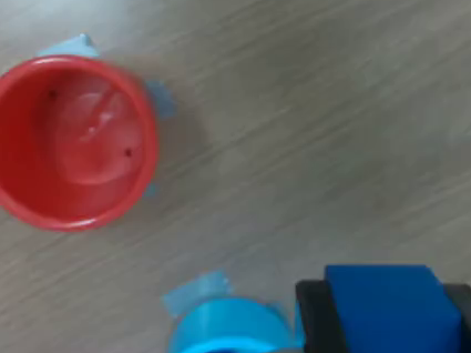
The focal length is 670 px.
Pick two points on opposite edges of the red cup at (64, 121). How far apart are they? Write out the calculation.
Real size: about 9.3 cm
Opposite edges: (64, 56), (64, 230)
Apparent size = 230 - 56 = 174 px
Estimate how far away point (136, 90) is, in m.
0.354
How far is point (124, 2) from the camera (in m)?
0.421
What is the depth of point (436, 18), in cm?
42.7
